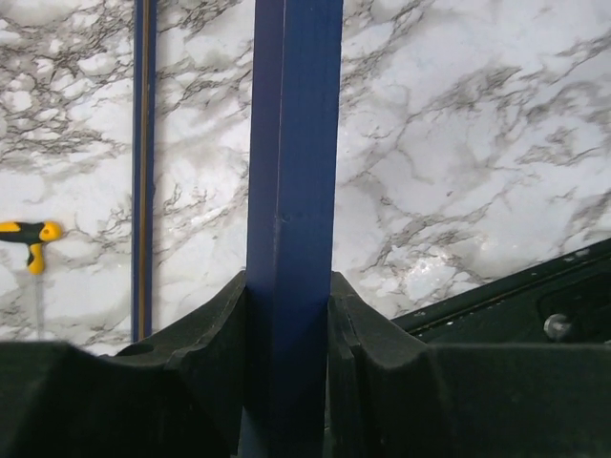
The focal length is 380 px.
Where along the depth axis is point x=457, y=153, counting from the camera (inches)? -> 15.8 inches
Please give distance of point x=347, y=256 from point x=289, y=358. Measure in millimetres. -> 299 millimetres
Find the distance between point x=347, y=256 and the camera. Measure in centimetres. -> 40.4 centimetres
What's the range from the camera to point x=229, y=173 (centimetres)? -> 39.9 centimetres
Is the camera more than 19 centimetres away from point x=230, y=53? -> yes
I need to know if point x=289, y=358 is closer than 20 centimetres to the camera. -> yes
